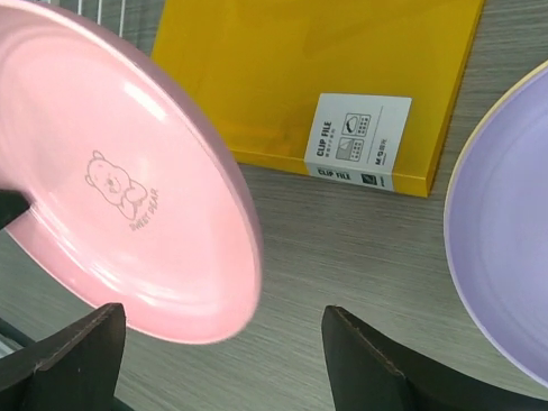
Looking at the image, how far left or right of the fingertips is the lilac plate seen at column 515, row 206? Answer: Roughly 172 mm right.
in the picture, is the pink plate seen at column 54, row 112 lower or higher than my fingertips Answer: The pink plate seen at column 54, row 112 is higher in the picture.
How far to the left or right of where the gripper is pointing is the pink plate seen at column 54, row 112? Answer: About 85 mm left, I think.
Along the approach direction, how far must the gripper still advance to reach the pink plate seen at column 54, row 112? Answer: Around 113 mm forward.
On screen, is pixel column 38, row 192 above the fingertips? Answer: Yes.
